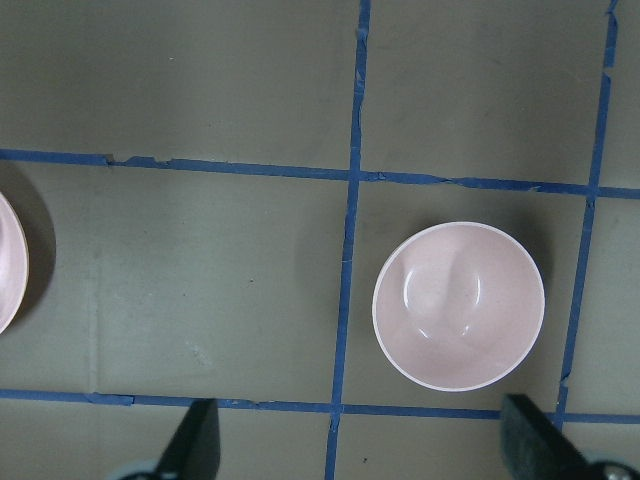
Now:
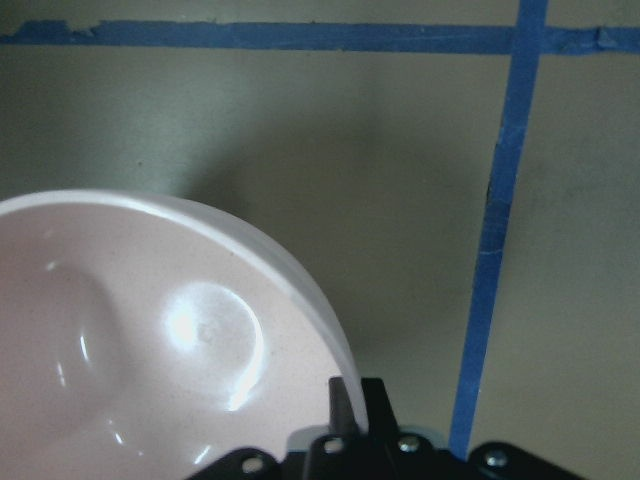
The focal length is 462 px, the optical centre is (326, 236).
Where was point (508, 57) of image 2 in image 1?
[347, 181]
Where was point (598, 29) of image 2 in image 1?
[378, 172]
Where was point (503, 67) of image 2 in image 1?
[345, 185]
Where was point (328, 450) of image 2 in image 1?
on the gripper
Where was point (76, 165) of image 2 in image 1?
[147, 223]
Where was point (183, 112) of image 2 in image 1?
[208, 199]
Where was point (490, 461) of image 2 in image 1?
on the gripper
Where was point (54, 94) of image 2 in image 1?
[141, 189]
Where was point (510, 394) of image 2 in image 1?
[360, 331]
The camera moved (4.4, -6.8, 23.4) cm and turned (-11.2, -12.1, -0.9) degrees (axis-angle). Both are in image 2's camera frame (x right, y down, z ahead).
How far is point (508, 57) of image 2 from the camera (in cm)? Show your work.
Match in image 1: (347, 181)
Lens distortion: small
Corrected for the turn = (347, 181) rotated by (11.2, 12.1, 0.9) degrees = (453, 83)
Parallax in x = 453 - 508 = -55 px
Pixels from centre = 453 - 326 = 127 px
Depth = (focal length * move right - pixels from centre * move ahead) / parallax = (462 * 4.4 - 127 * 23.4) / (-55) = (2032.8 - 2971.8) / (-55) = -939 / (-55) = 17.1 cm
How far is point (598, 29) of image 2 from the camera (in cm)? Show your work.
Match in image 1: (378, 172)
Lens distortion: small
Corrected for the turn = (378, 172) rotated by (11.2, 12.1, 0.9) degrees = (488, 72)
Parallax in x = 488 - 598 = -110 px
Pixels from centre = 488 - 326 = 162 px
Depth = (focal length * move right - pixels from centre * move ahead) / parallax = (462 * 4.4 - 162 * 23.4) / (-110) = (2032.8 - 3790.8) / (-110) = -1758 / (-110) = 16.0 cm
